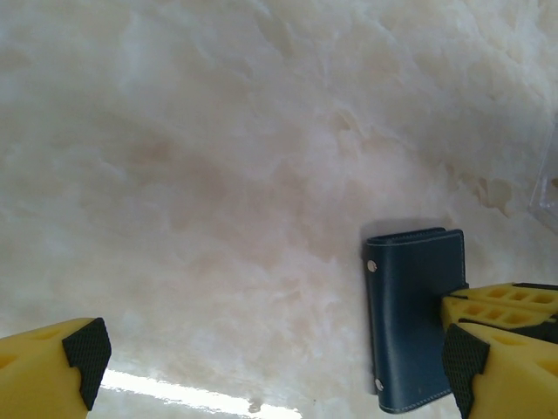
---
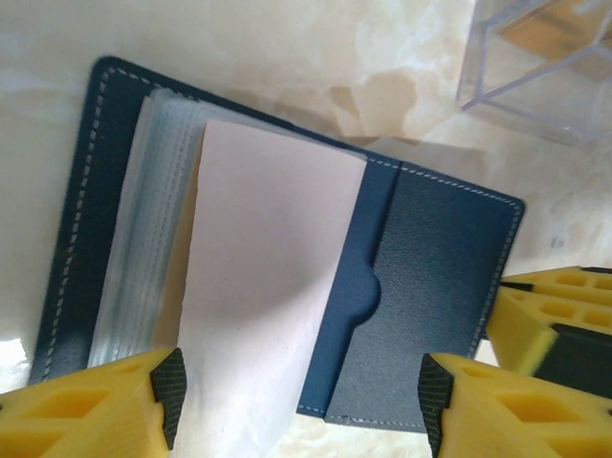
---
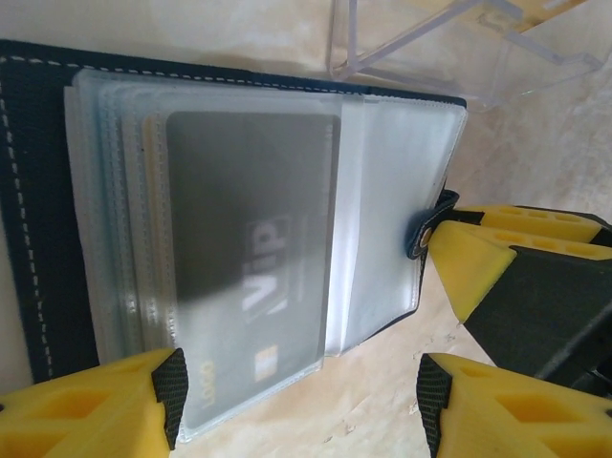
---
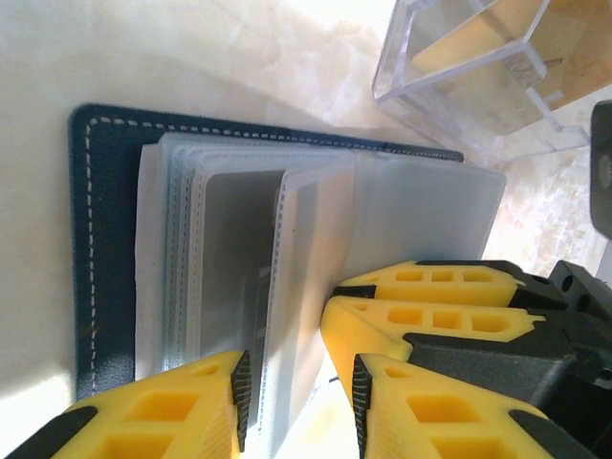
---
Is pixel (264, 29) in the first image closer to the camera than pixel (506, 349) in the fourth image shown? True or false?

False

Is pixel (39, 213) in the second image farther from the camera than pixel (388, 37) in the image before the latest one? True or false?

False

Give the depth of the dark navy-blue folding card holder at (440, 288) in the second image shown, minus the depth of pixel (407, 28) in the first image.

-90 mm

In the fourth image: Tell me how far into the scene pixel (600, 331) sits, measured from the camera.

Around 98 mm

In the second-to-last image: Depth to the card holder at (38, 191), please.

Around 75 mm

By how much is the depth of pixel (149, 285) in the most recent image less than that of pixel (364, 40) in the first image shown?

127 mm

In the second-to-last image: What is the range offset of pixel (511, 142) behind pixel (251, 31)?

Around 116 mm

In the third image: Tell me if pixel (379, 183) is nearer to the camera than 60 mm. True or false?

False

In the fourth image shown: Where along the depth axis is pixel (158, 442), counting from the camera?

Around 57 mm

